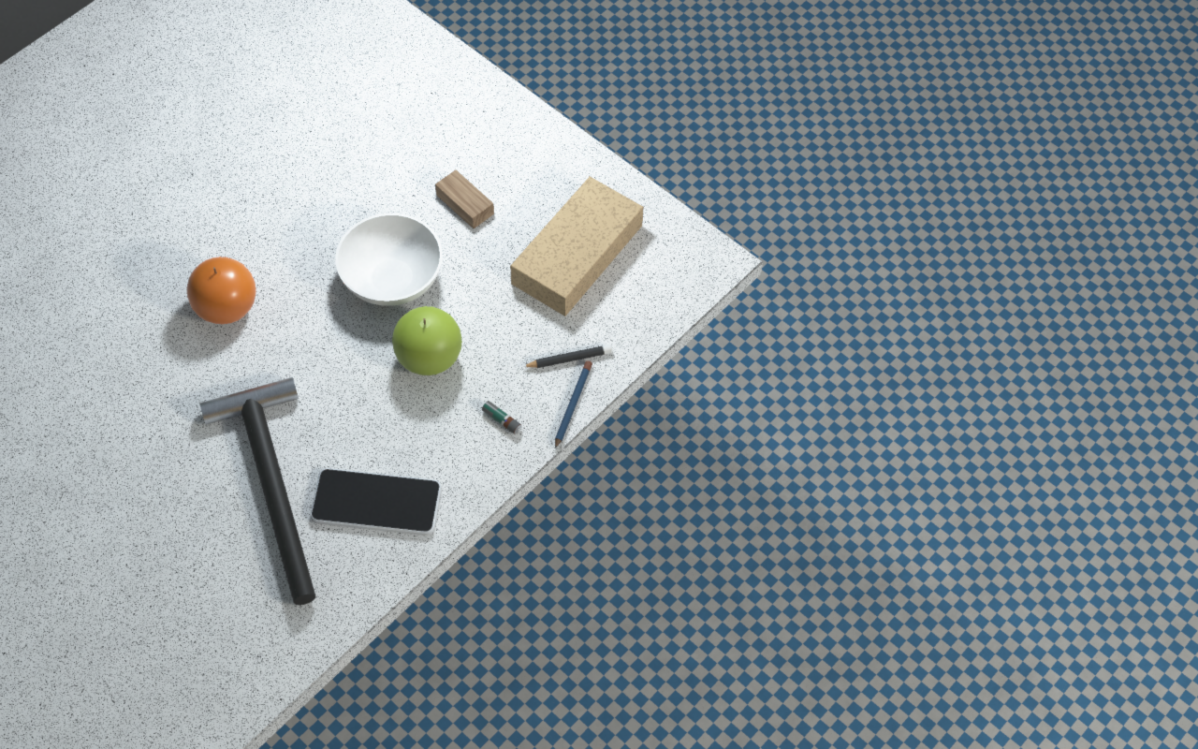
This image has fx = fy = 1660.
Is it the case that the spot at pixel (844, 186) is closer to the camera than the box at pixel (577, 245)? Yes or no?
no

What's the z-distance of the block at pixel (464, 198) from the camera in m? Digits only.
2.07

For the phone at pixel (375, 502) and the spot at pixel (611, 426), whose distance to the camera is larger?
spot at pixel (611, 426)

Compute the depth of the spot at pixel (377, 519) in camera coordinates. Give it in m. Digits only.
1.86

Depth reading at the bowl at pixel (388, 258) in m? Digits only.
2.05

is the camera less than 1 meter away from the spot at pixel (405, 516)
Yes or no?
no

